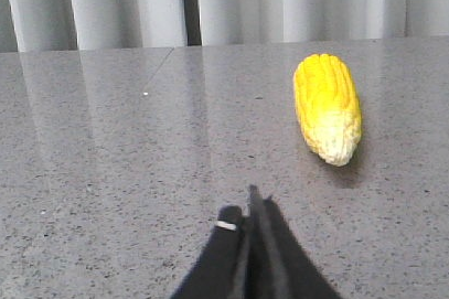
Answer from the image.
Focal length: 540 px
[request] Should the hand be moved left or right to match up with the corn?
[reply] right
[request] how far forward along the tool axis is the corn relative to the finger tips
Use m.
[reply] 0.252 metres
